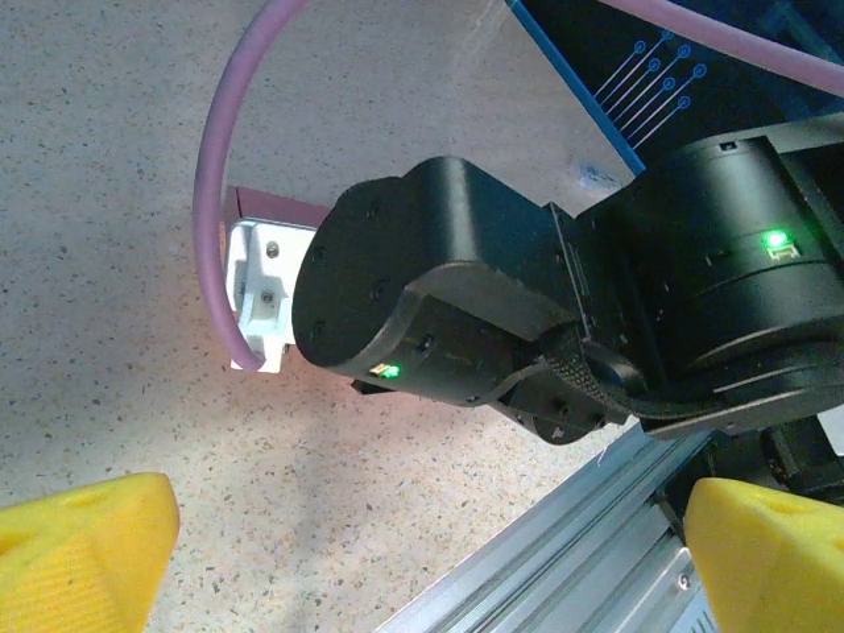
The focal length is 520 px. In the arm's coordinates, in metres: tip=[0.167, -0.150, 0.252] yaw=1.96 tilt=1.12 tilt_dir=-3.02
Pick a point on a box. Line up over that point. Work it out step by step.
Box: pixel (280, 207)
Going straight down, the gripper lands at: (214, 597)
Error right in the image ≈ -0.014 m (measured parallel to the ground, though from here the point appears right of the landing spot)
Error up in the image ≈ 0.260 m
Image right, in the arm's axes = (cos(yaw), sin(yaw)) = (cos(1.96), sin(1.96)) = (-0.379, 0.925)
Image up, in the arm's axes = (-sin(yaw), cos(yaw)) = (-0.925, -0.379)
Move = error right × image right + error up × image up = -0.014 × (-0.379, 0.925) + 0.260 × (-0.925, -0.379) = (-0.235, -0.111) m
Target = tip + move = (0.167, -0.150) + (-0.235, -0.111) = (-0.068, -0.261) m
Length of the move = √((-0.235)² + (-0.111)²) = 0.260 m
Lined up already (within 0.02 m)? 0.260 ≥ 0.02, so no
